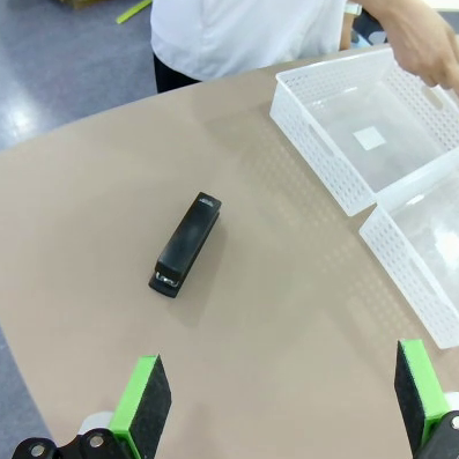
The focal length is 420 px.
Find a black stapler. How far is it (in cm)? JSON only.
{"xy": [187, 245], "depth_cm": 42.0}
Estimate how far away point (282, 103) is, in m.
0.55
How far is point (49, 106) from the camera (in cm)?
160.1
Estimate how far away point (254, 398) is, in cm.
41.9
